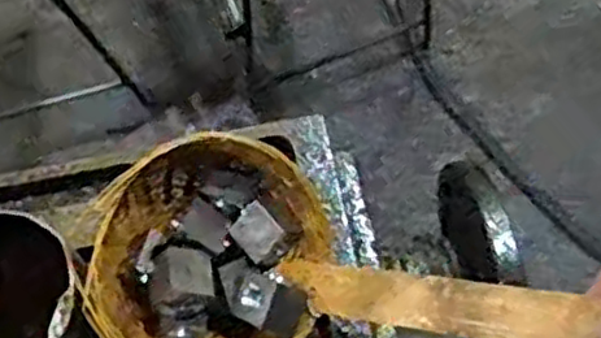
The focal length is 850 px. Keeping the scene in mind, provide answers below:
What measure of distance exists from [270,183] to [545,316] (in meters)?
0.183

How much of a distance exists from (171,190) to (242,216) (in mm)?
61

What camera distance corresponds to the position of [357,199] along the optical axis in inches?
22.68

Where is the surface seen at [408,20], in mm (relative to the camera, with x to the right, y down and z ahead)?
(198, -275, 1561)

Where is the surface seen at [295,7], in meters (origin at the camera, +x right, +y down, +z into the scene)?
(-0.010, -0.298, 1.547)

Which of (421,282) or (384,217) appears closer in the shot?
(421,282)

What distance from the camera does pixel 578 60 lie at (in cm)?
149.0

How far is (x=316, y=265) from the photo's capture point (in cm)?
50.2

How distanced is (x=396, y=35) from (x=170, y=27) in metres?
0.410

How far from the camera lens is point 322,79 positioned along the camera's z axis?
59.77 inches

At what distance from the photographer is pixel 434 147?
4.927 ft

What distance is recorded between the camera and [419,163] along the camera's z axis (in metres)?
1.510

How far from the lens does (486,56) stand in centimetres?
149.1

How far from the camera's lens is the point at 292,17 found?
60.78 inches

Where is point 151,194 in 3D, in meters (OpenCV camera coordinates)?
(-0.094, 0.015, 0.529)

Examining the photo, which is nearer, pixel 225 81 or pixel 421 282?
pixel 421 282

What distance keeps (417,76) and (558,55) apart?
24.7cm

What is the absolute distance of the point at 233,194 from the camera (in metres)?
0.512

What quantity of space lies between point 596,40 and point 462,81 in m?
0.243

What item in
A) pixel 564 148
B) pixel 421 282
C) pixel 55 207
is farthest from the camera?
pixel 564 148

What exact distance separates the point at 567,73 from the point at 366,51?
0.349m

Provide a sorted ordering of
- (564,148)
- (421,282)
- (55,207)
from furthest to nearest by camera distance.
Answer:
(564,148) → (55,207) → (421,282)
